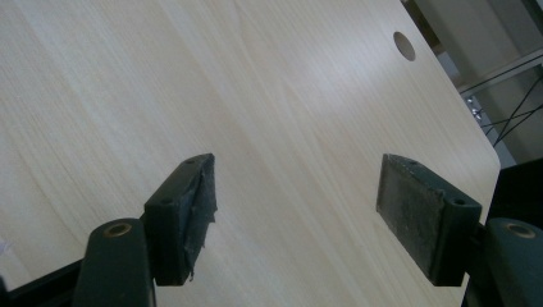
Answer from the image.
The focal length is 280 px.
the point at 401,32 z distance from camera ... 42.4 cm
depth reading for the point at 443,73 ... 46.5 cm
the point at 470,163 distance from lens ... 41.2 cm
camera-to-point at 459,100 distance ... 46.5 cm
